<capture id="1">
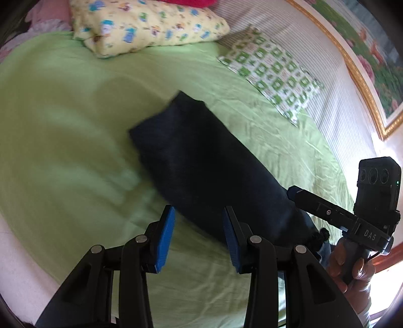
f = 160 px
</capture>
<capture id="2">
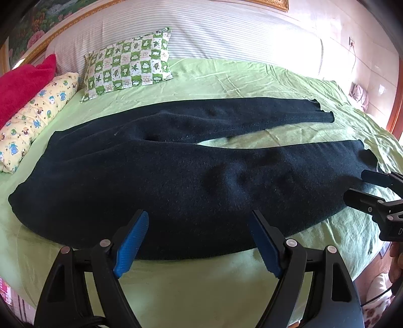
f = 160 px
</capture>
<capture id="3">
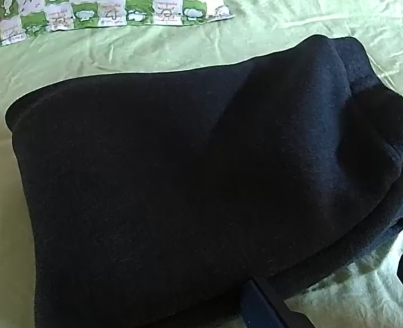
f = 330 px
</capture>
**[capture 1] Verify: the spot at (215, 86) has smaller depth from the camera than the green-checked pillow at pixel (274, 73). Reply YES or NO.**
YES

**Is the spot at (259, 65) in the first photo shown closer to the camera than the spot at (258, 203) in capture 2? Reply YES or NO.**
NO

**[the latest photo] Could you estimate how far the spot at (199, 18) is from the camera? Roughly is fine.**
about 17 inches

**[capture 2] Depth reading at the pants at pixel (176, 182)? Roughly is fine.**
about 7 inches

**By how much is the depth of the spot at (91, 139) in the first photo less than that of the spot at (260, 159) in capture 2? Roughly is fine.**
2 inches

